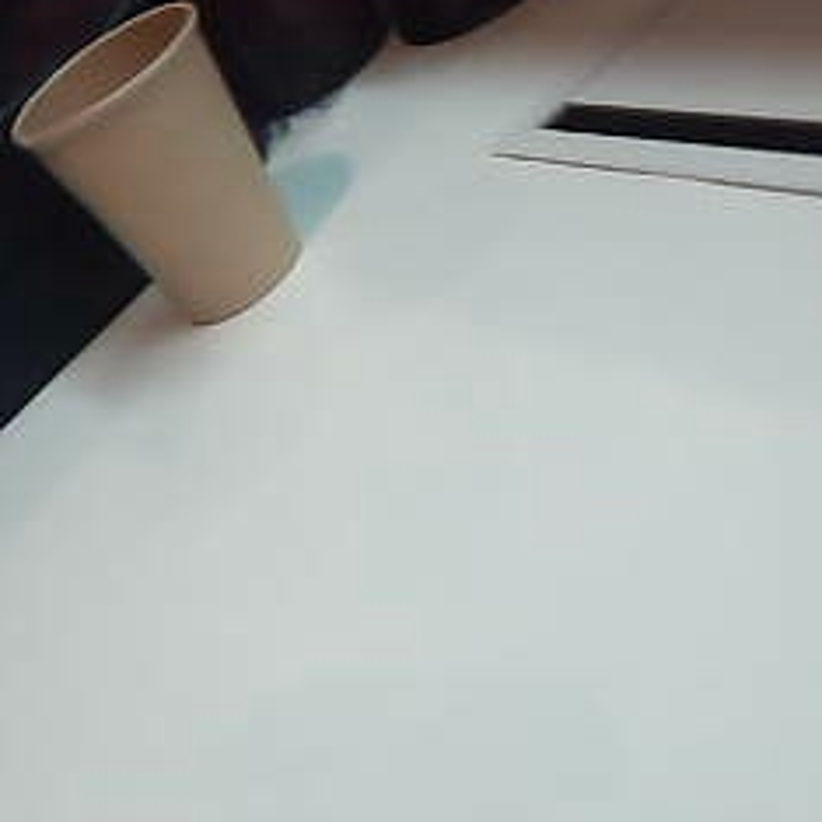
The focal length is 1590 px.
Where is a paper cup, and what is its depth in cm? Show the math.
Pixel: (169, 159)
Edge pixels: (80, 50), (293, 268)
Span in pixels = sqrt((293 - 80)^2 + (268 - 50)^2) = 305 px
True span ≈ 10.8 cm
Distance from the camera = focal length * true span / span in pixels = 1590 * 10.8 / 305 = 56.3 cm
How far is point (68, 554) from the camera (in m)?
0.514
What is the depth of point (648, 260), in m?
0.450
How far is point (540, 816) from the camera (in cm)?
32.5
